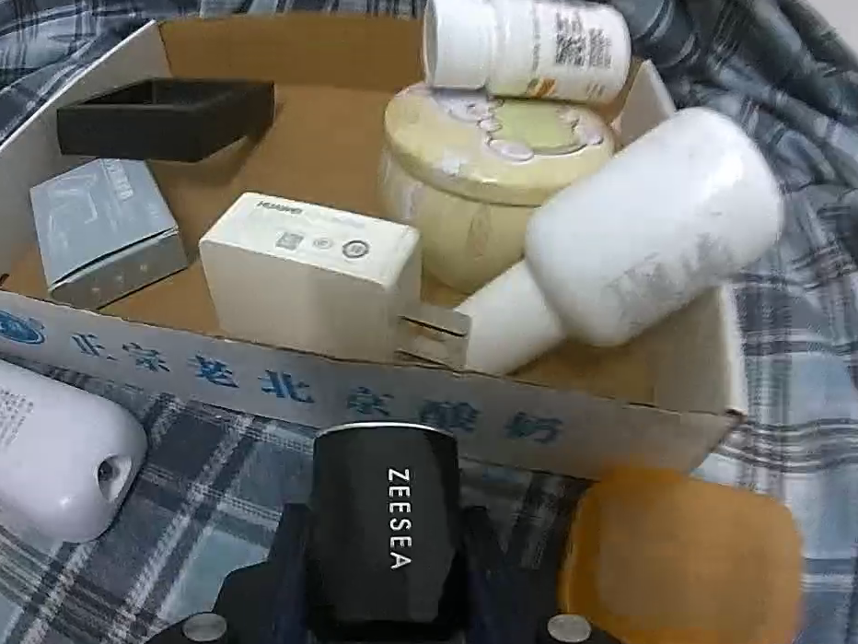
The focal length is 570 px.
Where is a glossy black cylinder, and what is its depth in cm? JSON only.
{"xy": [385, 526], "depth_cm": 10.2}
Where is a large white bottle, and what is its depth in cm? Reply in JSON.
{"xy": [638, 240], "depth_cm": 11.0}
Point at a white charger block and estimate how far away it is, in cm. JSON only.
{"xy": [307, 286], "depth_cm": 12.1}
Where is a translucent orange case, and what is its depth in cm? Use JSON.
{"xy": [684, 572], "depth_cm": 10.5}
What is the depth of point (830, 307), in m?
0.17
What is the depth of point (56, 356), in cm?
14.5
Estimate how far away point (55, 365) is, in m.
0.15
